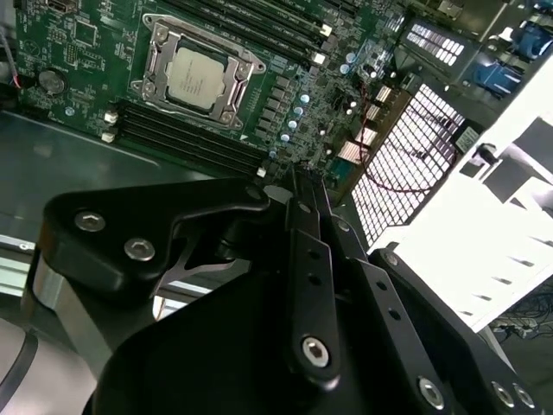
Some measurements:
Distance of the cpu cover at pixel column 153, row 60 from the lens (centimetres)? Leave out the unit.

27.9

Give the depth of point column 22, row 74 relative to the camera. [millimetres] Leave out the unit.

289

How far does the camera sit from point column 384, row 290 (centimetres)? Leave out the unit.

9.2

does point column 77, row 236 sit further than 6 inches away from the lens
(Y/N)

N.

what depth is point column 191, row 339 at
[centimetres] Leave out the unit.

6.4

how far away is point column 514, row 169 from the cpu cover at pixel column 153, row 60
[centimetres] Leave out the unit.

36.3

